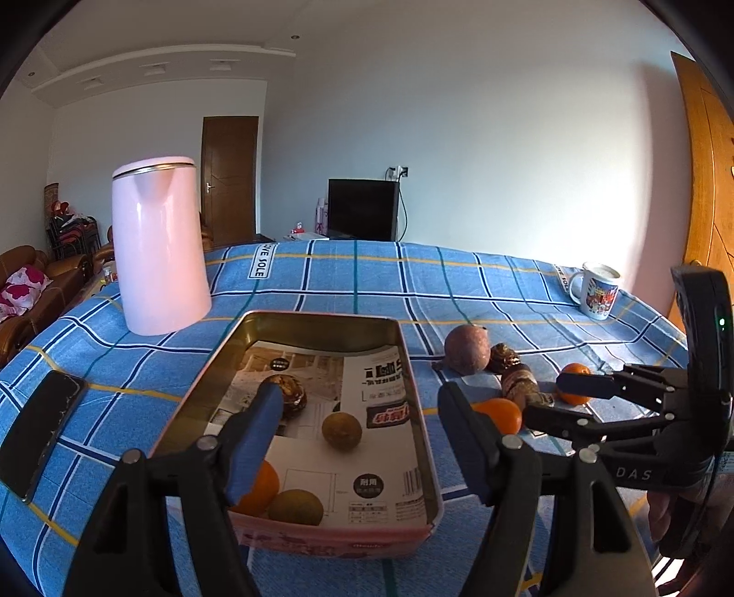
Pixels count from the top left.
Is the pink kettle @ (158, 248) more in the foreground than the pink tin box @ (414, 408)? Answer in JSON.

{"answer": false}

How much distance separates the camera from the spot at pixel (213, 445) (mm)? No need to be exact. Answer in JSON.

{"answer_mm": 70}

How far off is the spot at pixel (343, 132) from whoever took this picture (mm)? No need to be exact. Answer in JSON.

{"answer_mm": 2050}

